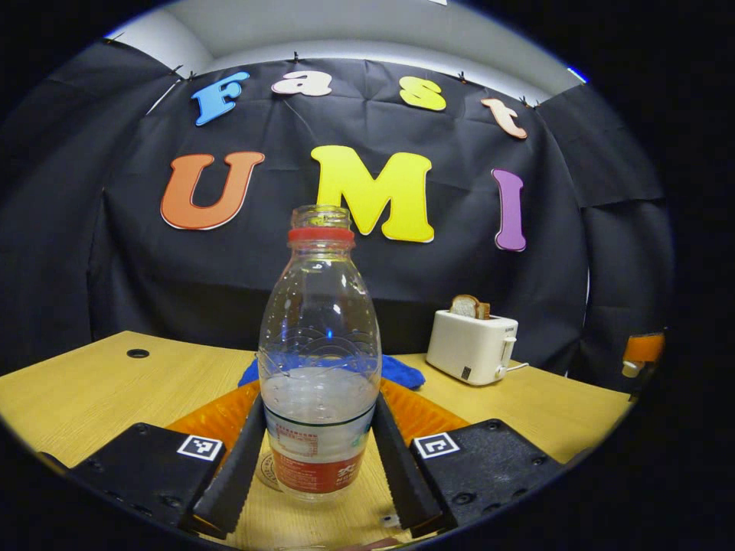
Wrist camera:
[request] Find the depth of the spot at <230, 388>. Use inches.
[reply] 12.5
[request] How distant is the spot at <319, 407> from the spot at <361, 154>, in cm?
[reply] 66.3
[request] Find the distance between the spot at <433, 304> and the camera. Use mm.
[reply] 617
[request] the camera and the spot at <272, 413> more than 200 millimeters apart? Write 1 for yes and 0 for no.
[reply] 0
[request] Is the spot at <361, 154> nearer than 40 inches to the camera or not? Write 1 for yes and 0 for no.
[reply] 1
